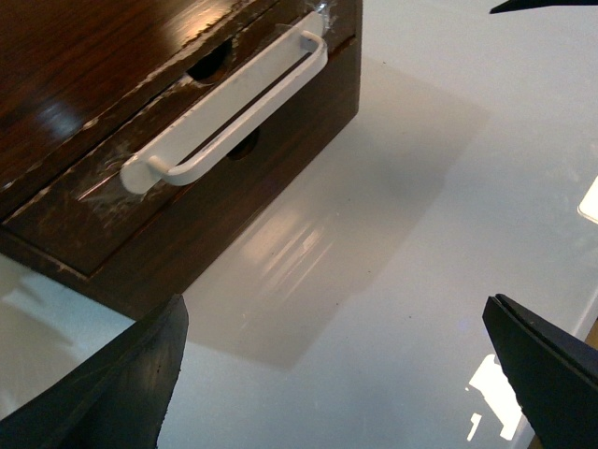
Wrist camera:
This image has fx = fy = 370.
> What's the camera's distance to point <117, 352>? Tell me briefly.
Roughly 7.6 centimetres from the viewpoint.
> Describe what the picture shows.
A dark brown wooden drawer unit with a white handle stands on a shiny pale grey surface, with black gripper fingers visible at the lower corners.
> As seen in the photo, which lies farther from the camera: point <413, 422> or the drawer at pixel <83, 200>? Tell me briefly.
Point <413, 422> is further.
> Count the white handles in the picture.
One
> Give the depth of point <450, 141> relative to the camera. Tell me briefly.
44.5 centimetres, roughly.
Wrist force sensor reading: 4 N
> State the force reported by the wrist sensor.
The wrist sensor reports a force of 4 N.
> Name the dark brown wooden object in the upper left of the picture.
A wooden drawer unit
